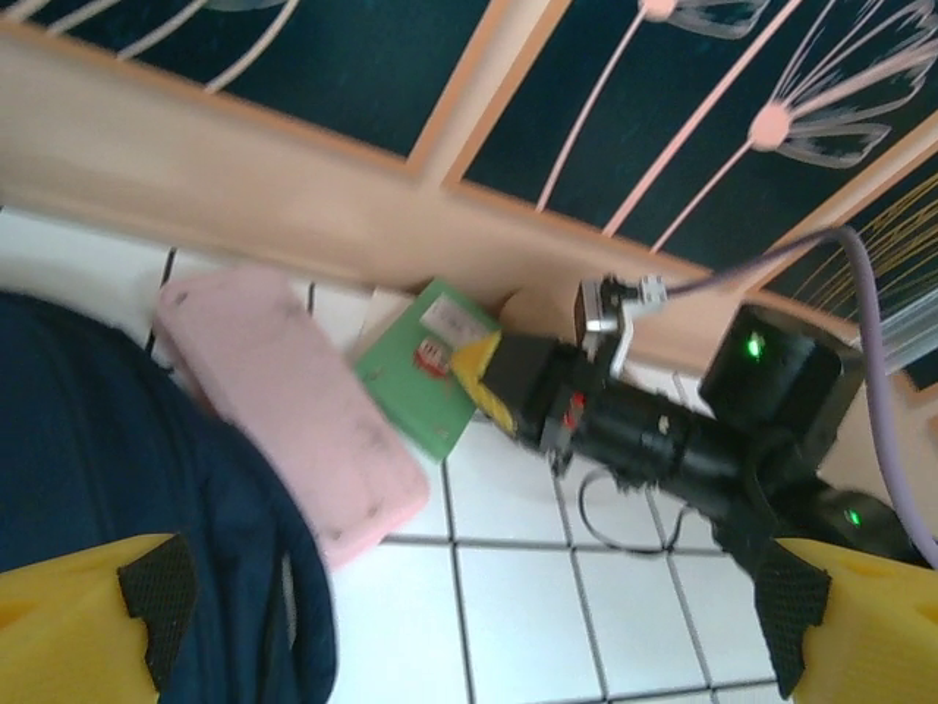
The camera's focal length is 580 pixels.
Does the pink case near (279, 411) appear on the right-hand side relative to the gripper? Return a boolean. Answer: false
how far in front of the tool tip is the pink case, along the approach
(in mm) A rough figure will do. Say it as you would aloud. Answer: two hundred twenty-five millimetres
